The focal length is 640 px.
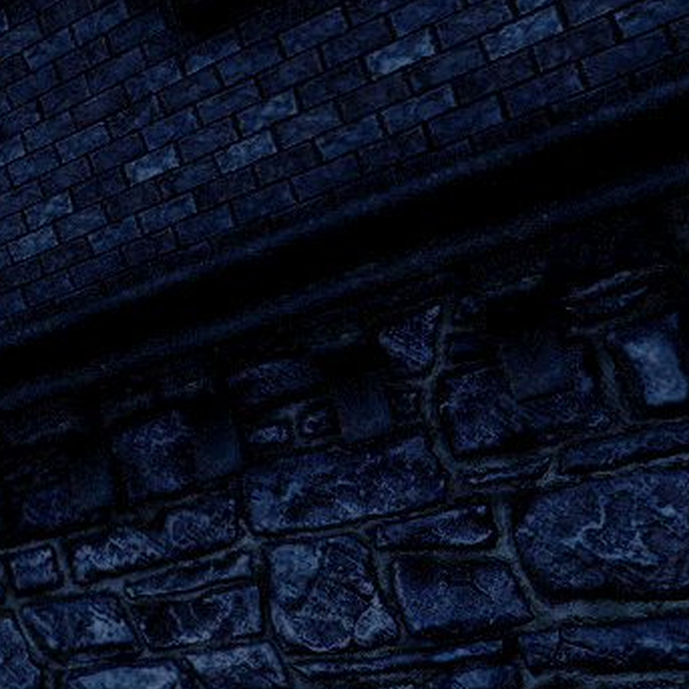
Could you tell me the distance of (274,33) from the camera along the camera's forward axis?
3.42m

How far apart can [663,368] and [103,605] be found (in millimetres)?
4048

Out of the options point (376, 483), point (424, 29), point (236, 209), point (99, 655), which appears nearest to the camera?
point (424, 29)

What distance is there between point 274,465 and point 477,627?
5.22 ft

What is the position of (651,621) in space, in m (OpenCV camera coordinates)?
(1.71, 1.58, 4.18)

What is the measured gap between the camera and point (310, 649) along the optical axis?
4499 millimetres

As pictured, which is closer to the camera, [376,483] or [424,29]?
[424,29]

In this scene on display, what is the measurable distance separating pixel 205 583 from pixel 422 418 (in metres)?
1.94

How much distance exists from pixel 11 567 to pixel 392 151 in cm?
418

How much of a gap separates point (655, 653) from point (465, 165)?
9.98 ft

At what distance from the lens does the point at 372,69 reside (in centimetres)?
339

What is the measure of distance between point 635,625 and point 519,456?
1.16m

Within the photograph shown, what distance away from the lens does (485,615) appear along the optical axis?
430 centimetres

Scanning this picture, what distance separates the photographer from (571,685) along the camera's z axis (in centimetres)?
430

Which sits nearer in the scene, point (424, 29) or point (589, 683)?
point (424, 29)

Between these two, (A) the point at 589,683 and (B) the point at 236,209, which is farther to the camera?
(A) the point at 589,683

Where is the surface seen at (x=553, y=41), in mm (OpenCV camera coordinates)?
(979, -1481, 3284)

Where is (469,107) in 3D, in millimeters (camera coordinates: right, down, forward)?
(601, -1211, 3372)

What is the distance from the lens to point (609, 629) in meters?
4.22

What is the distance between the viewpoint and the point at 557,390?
12.6ft

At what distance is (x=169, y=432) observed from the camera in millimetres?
4390

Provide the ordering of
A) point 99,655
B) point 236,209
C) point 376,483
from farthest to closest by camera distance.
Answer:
1. point 99,655
2. point 376,483
3. point 236,209

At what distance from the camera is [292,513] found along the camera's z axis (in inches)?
172
